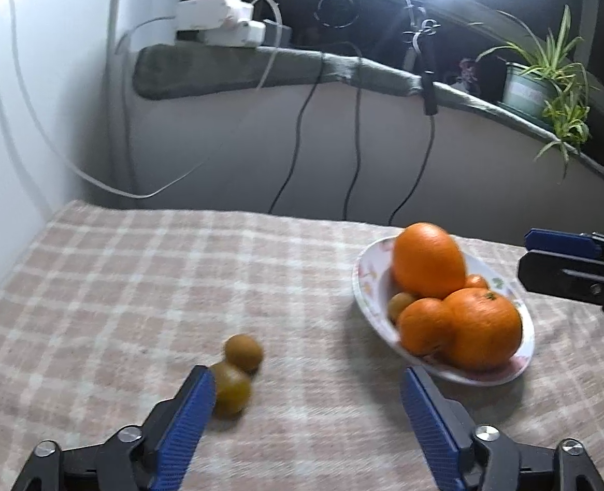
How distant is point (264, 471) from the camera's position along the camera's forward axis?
146 mm

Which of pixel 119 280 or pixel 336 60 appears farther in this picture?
pixel 336 60

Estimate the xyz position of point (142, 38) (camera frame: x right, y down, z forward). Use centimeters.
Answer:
(-27.0, -36.5, 41.1)

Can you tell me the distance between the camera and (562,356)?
246 millimetres

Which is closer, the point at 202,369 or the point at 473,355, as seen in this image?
the point at 202,369

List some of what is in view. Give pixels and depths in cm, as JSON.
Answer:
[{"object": "flowered white plate", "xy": [367, 274], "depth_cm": 26.7}, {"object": "back wall", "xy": [379, 143], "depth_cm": 47.4}, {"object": "potted plant", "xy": [543, 87], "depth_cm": 42.8}, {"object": "table", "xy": [134, 279], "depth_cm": 25.8}]

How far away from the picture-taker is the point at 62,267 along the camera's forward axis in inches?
9.92

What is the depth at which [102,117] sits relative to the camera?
1.332 feet

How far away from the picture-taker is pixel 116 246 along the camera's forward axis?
0.958 feet

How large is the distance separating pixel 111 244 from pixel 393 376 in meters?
0.297

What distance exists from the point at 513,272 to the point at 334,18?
1157 millimetres

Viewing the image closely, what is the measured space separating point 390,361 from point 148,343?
0.184m

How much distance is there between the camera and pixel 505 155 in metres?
0.478

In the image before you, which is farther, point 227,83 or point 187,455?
point 227,83

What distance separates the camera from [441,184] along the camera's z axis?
512 millimetres

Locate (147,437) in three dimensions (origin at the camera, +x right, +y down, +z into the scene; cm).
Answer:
(-4.2, 5.0, 6.7)

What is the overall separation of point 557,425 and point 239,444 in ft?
0.860

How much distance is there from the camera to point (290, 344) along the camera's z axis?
0.229 m
